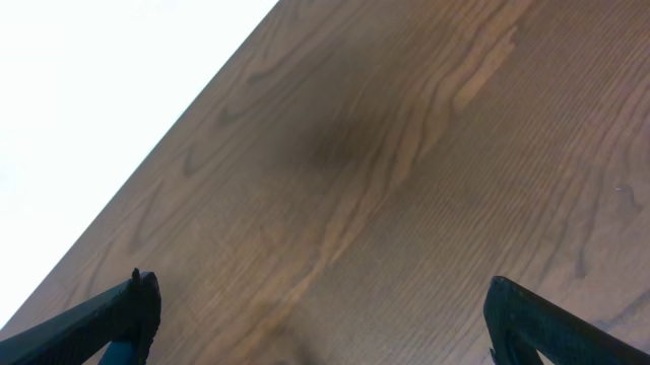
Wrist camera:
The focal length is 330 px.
Give me the depth of the spot at pixel x=463, y=250. (Unit: millimetres) Format: JSON
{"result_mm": 325}
What distance separates the spot at pixel x=621, y=102 from the camera in millimetres? Format: JSON
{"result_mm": 314}
What's the camera depth reading for the spot at pixel x=90, y=344 in millimetres? Format: JSON
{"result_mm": 68}
